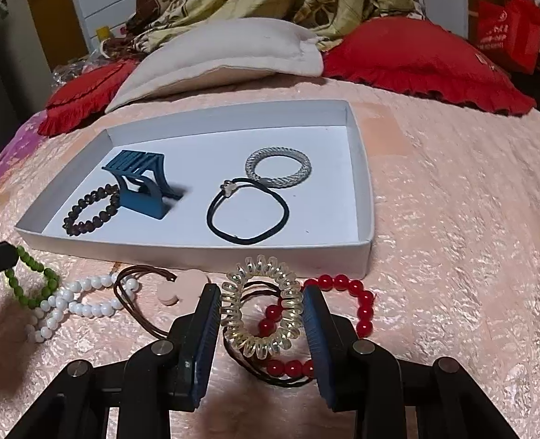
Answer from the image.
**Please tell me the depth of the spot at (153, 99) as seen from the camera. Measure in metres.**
0.496 metres.

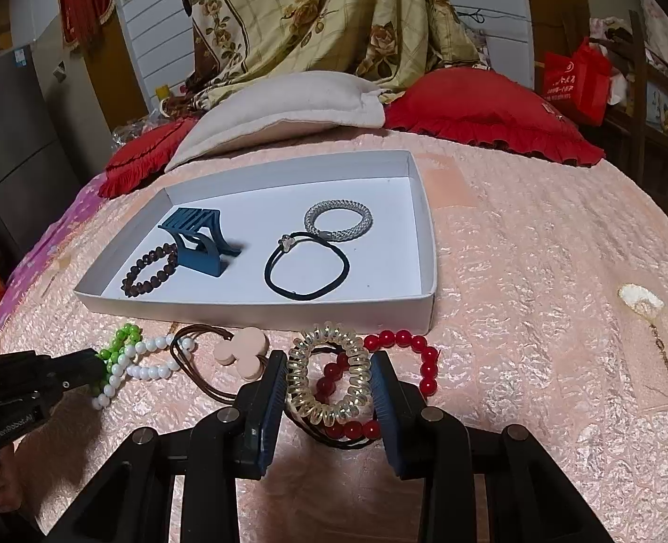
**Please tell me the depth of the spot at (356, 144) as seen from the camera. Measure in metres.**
0.394 metres.

